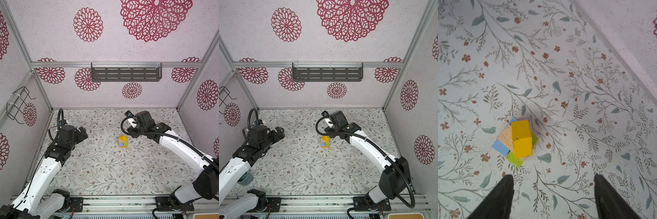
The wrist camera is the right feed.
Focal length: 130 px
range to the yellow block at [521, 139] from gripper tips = 111 mm.
